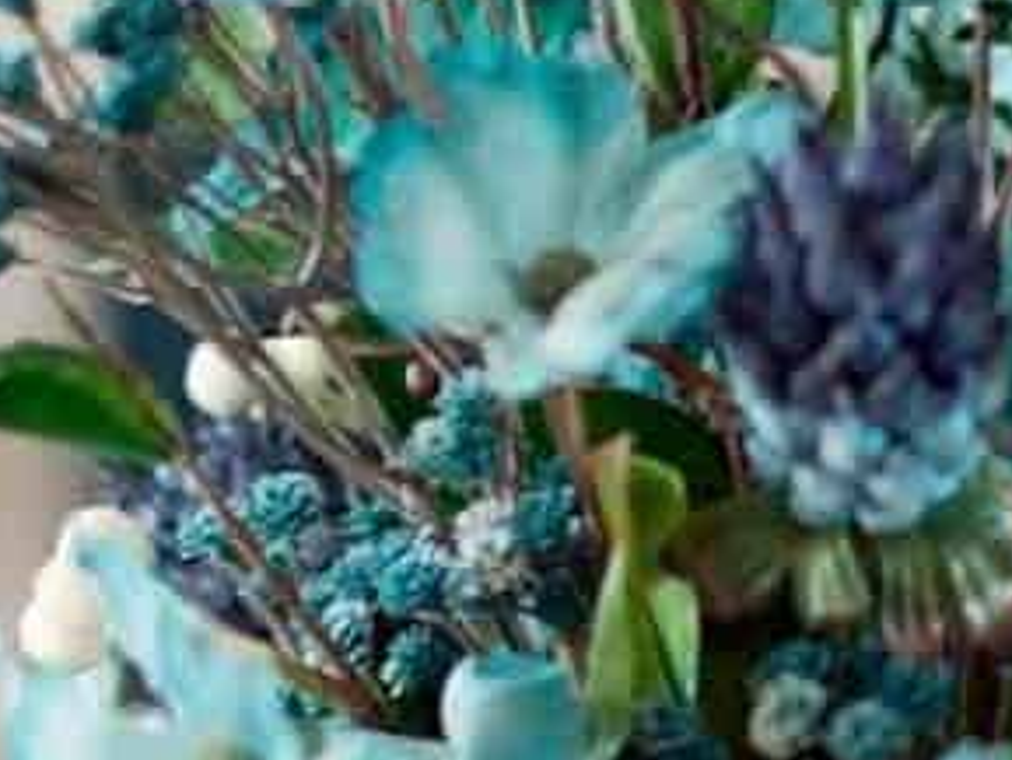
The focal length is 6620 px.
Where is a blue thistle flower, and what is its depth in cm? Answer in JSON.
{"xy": [863, 323], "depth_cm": 75.1}
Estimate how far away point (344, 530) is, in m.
0.859
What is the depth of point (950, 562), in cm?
79.1
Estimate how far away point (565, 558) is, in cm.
82.6
